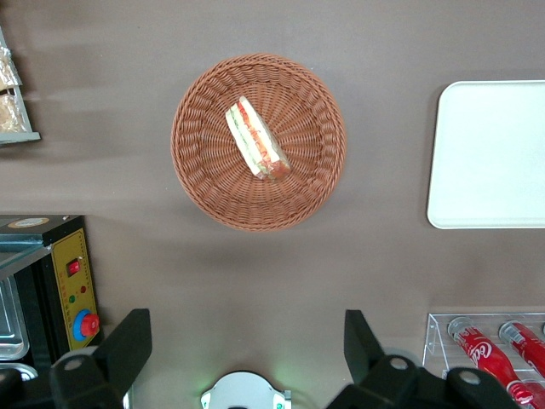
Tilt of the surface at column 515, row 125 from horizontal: 0 deg
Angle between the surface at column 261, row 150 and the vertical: 49 deg
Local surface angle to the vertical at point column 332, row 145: 31 deg
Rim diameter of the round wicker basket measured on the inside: 27.4 cm
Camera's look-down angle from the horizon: 76 deg
